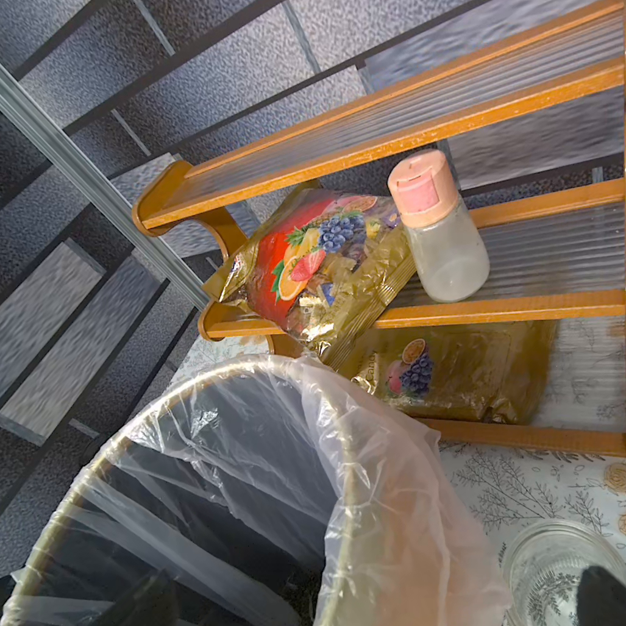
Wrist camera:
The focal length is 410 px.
Q: Straight-line distance, gripper fingertips to the fruit-print bag at pixel (323, 267)? Answer in mm.
A: About 348 millimeters
